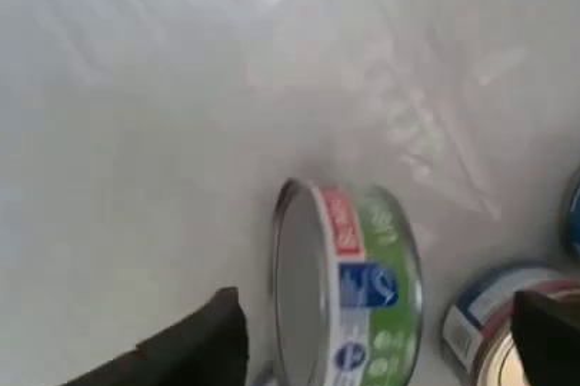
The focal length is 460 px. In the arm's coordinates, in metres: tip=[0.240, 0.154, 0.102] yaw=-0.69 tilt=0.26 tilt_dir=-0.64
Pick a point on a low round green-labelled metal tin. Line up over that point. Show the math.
Low round green-labelled metal tin: pixel (345, 299)
Going straight down, the gripper lands at: (359, 264)
Gap right in the image ≈ -0.005 m
Gap up in the image ≈ -0.008 m
Image right, in the arm's axes = (cos(yaw), sin(yaw)) = (cos(-0.69), sin(-0.69)) = (0.771, -0.637)
Image up, in the arm's axes = (-sin(yaw), cos(yaw)) = (0.637, 0.771)
Move = gap right * image right + gap up * image up = -0.005 * (0.771, -0.637) + (-0.008) * (0.637, 0.771) = (-0.009, -0.003) m
Target = tip + move = (0.240, 0.154) + (-0.009, -0.003) = (0.231, 0.151) m
Distance to move = sqrt((-0.009)^2 + (-0.003)^2) = 0.009 m
Lined up before the move (within 0.02 m)? 0.009 < 0.02, so yes
